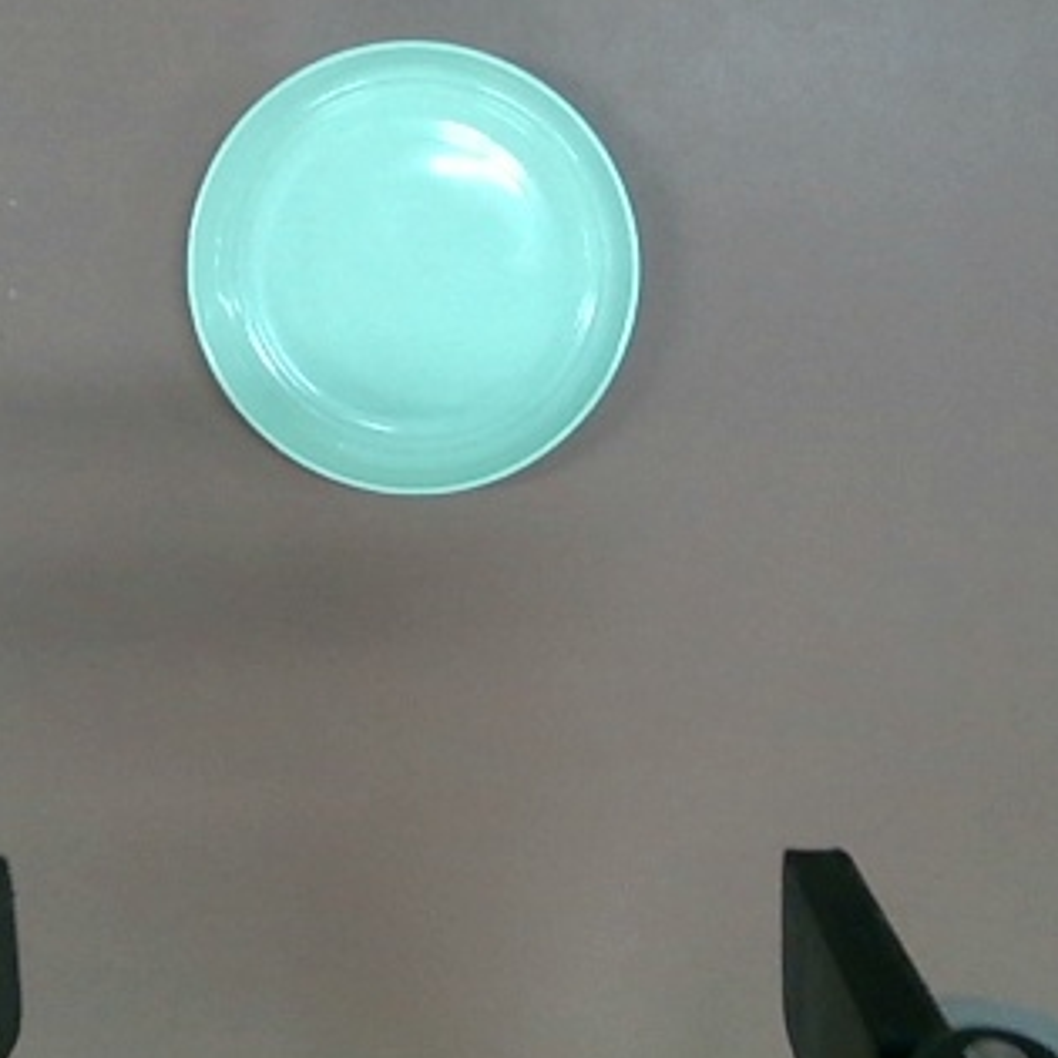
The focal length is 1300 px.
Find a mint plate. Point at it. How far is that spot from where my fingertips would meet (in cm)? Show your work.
Where the fingertips would meet: at (399, 878), depth ≈ 16.4 cm
Mint plate: at (411, 267), depth ≈ 58.7 cm
Forward = object depth − fingertip depth = 58.7 − 16.4 = 42.3 cm
Right of the fingertips ≈ -2.2 cm
Down from the fingertips ≈ -12.2 cm
Total distance = √(forward² + right² + down²) = √(42.3² + (-2.2)² + (-12.2)²) = 44.1 cm
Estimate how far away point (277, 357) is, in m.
0.591
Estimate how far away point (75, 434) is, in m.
0.610
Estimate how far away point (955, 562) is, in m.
0.607
